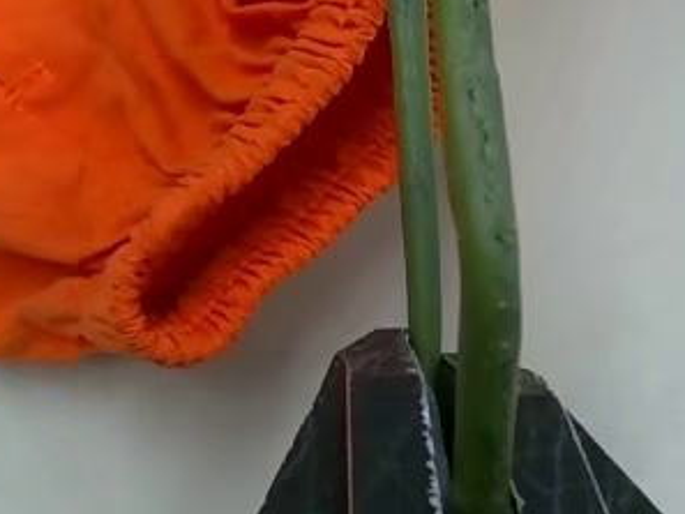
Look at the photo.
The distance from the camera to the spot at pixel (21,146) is 5.5 in.
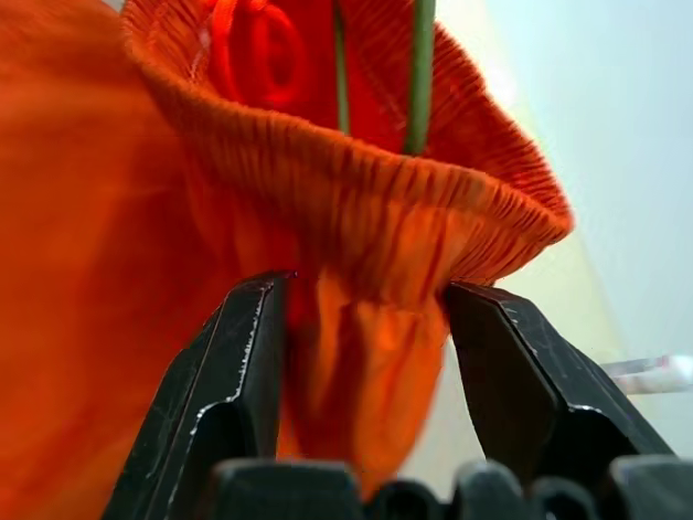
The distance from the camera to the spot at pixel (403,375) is 3.6 in.
